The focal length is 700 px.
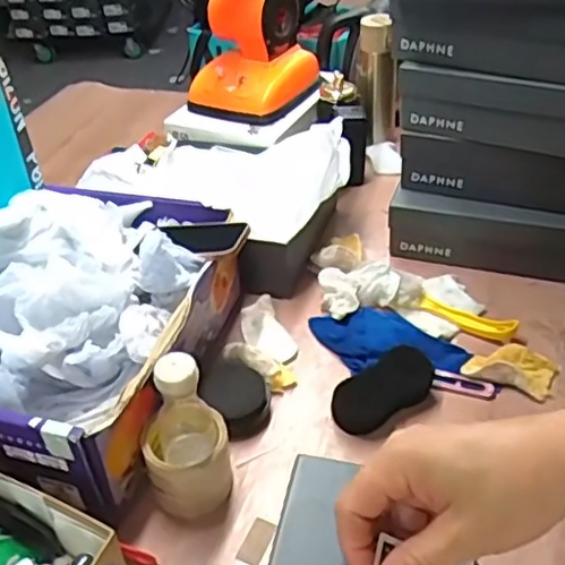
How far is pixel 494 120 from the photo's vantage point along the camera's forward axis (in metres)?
0.890

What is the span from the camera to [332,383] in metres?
0.854

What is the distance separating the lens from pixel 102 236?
890 millimetres

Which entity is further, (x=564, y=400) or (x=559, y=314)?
(x=559, y=314)

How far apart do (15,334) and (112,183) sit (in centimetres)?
38.6

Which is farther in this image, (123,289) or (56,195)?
(56,195)

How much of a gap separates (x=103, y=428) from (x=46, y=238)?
0.814ft

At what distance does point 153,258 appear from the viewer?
0.775 meters

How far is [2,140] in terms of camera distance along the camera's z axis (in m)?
0.848

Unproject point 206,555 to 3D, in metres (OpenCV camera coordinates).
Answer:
(-0.077, 0.276, 0.715)

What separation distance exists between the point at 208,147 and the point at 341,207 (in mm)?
242

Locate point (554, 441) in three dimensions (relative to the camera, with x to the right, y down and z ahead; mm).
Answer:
(123, 72, 327)

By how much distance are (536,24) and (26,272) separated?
624 millimetres

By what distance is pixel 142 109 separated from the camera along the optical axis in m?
1.451

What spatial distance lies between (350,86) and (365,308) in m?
0.432

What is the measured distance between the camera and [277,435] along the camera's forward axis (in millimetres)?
807

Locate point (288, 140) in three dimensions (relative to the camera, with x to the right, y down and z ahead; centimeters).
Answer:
(0.9, -22.2, 108.6)

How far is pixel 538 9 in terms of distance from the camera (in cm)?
75.6

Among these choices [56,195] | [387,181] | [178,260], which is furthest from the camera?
[387,181]

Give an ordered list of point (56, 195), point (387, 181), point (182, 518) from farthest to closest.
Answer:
point (387, 181) → point (56, 195) → point (182, 518)

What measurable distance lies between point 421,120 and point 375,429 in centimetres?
41.3

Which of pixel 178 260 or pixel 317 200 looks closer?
pixel 178 260

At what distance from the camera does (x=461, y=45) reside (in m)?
0.849
